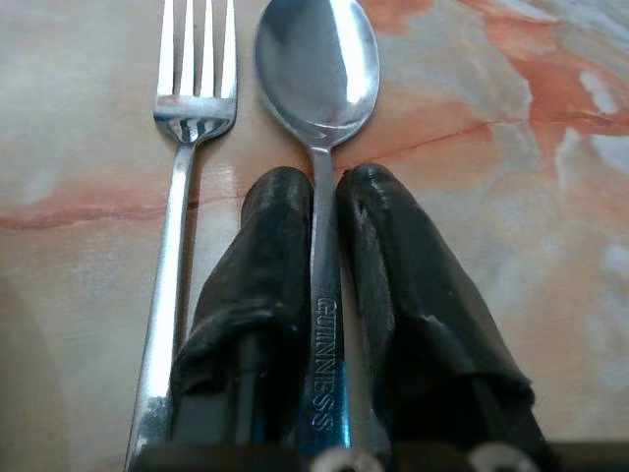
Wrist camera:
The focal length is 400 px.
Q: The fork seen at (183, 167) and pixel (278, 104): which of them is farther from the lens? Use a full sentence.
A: For the fork seen at (183, 167) versus pixel (278, 104), the deeper object is pixel (278, 104).
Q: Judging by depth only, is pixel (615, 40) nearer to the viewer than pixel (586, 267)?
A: Nope.
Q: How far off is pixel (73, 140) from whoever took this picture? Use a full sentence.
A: The image puts pixel (73, 140) at a depth of 0.107 m.
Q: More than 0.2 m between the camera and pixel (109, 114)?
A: Nope.
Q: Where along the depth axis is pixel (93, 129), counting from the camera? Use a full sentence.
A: The camera sees pixel (93, 129) at a depth of 0.110 m.
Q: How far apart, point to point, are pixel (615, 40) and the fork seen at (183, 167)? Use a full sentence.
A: The real-world distance between pixel (615, 40) and the fork seen at (183, 167) is approximately 0.211 m.
